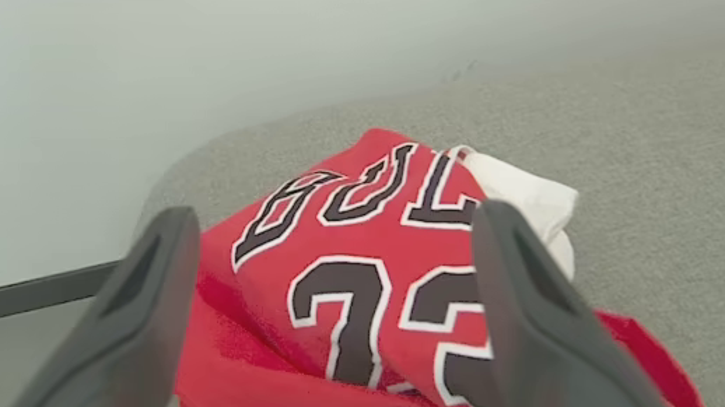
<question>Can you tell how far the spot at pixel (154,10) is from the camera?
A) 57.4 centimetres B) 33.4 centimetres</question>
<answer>A</answer>
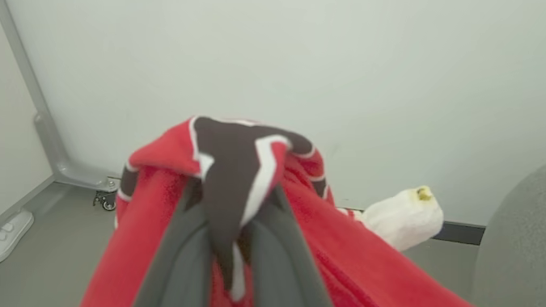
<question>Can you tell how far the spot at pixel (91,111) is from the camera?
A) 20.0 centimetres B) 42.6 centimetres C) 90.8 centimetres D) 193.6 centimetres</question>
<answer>C</answer>
